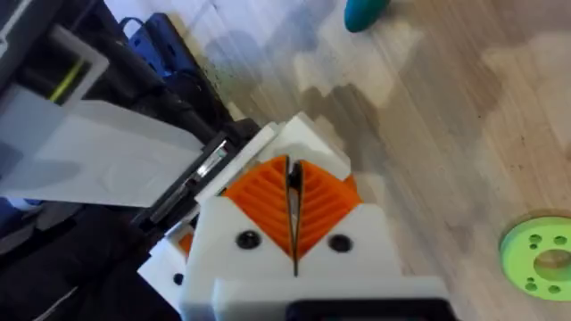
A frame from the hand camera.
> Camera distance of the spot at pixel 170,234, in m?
Depth: 0.247 m.
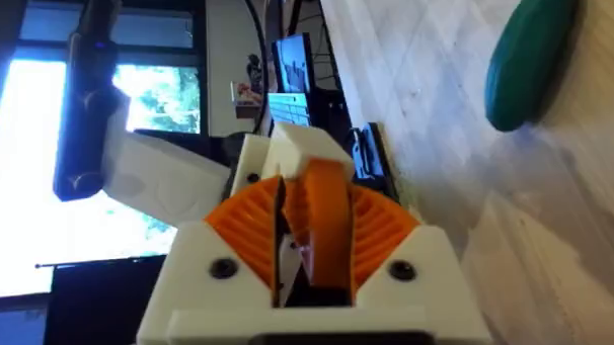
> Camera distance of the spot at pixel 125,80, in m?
Depth: 2.776 m.
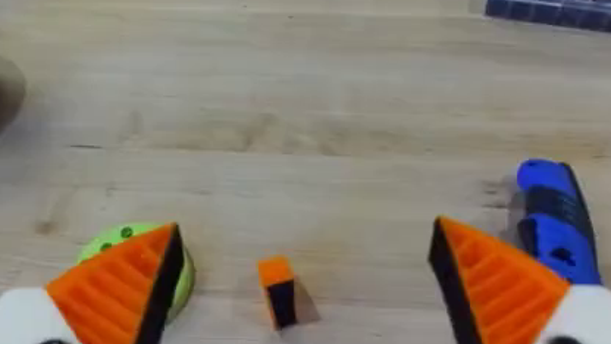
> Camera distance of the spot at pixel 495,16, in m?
Depth: 0.561 m.
